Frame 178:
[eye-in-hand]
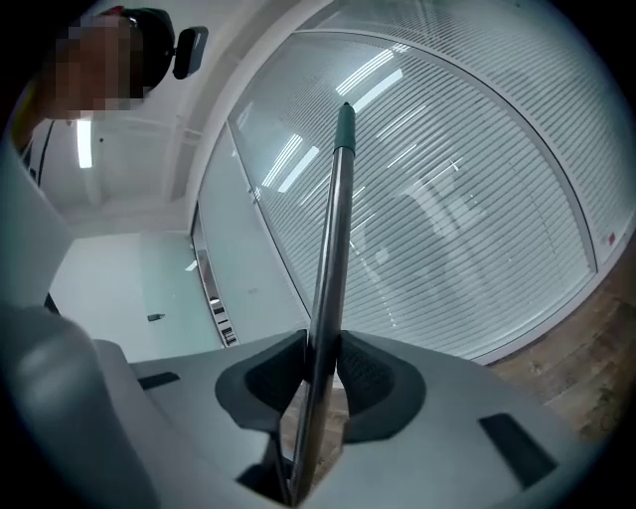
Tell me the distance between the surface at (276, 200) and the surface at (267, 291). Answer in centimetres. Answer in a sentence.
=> That's roughly 46.0 centimeters.
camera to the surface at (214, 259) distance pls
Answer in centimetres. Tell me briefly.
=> Approximately 116.1 centimeters.
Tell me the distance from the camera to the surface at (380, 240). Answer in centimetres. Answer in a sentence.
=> It's roughly 44.0 centimeters from the lens.
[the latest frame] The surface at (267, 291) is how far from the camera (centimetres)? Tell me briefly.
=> 74.4 centimeters.
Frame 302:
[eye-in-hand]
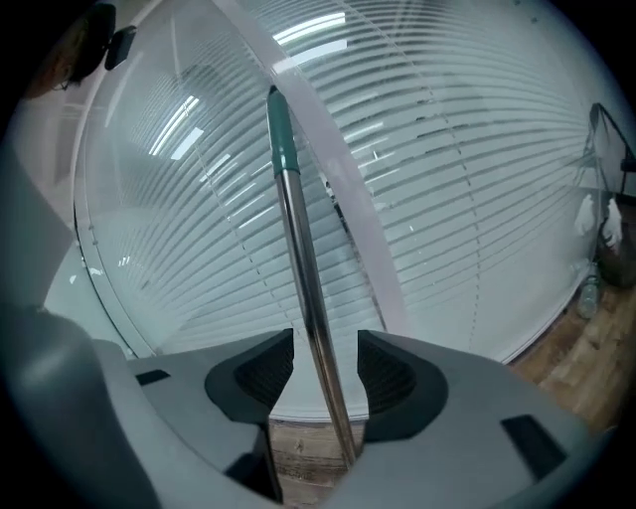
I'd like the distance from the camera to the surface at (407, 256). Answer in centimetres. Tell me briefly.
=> Maybe 18.4 centimeters.
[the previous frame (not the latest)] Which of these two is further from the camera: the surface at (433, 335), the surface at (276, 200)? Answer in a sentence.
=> That's the surface at (276, 200).
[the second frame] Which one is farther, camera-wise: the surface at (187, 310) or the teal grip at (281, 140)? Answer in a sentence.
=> The surface at (187, 310) is deeper.
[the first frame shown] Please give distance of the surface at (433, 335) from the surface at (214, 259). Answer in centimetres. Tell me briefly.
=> approx 151.3 centimeters
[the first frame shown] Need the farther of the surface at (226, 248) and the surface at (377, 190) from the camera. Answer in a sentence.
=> The surface at (226, 248) is the more distant one.
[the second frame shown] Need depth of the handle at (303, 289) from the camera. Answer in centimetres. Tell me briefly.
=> Close to 12.0 centimeters.
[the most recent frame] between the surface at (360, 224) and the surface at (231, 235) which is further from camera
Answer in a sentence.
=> The surface at (231, 235) is farther.
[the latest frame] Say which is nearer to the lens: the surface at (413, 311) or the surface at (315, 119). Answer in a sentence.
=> It's the surface at (315, 119).
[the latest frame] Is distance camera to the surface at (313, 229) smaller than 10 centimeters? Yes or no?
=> no
